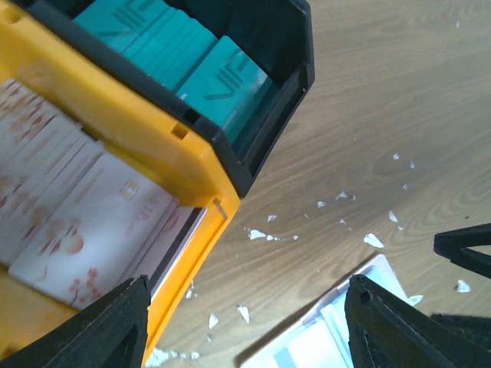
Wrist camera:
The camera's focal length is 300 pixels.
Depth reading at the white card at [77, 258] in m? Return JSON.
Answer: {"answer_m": 0.180}
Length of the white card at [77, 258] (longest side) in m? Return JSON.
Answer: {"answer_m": 0.088}
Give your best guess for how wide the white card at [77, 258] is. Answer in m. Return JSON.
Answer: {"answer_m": 0.053}
